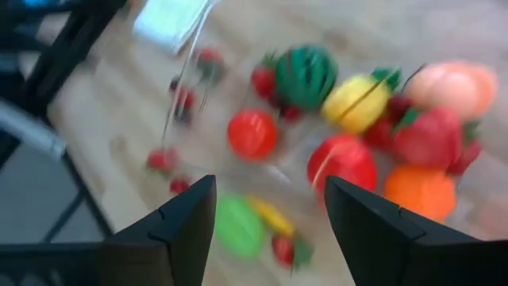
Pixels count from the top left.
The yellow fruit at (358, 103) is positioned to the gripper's right.
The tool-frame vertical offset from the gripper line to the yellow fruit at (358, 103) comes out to 0.7cm up.
